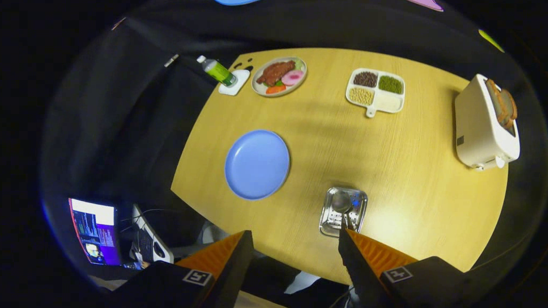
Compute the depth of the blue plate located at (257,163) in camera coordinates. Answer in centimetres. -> It's about 47.6cm away.
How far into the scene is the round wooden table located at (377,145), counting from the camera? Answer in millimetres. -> Close to 355mm.
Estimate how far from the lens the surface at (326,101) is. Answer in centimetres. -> 45.3cm or so.
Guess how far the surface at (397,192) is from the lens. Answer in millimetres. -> Roughly 301mm from the viewpoint.
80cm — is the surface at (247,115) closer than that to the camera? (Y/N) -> Y
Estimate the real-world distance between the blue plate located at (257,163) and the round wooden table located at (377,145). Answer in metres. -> approx 0.313m
